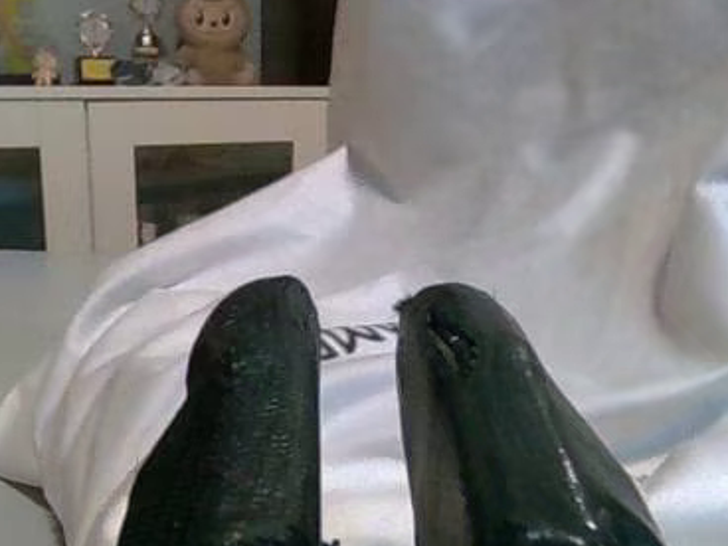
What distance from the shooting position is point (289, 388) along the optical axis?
72 millimetres

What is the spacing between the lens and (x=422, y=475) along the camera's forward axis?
80 mm

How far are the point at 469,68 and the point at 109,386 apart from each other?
0.561 ft

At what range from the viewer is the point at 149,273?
355 millimetres

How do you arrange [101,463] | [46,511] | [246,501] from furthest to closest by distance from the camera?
[46,511]
[101,463]
[246,501]

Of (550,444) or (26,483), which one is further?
(26,483)

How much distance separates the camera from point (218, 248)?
0.355 m

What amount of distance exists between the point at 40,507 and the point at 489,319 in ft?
1.032

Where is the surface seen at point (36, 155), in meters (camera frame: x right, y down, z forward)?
(-0.432, -0.155, 1.019)

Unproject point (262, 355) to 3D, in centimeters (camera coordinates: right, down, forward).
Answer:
(-1.0, 0.8, 7.6)

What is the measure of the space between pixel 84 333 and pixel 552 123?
0.681ft

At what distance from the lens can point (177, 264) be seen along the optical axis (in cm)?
35.5

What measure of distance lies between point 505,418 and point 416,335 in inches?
0.73

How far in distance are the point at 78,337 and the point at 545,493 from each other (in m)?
0.301

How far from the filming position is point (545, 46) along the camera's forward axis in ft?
0.905

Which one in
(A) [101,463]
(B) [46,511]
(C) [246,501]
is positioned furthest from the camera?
(B) [46,511]

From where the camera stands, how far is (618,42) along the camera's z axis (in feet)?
0.835

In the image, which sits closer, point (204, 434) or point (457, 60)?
point (204, 434)

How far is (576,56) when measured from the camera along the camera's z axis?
0.877 ft

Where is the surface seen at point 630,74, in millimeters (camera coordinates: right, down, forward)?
(80, -61, 251)

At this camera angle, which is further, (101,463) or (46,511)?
(46,511)

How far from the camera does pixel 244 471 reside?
6.2cm
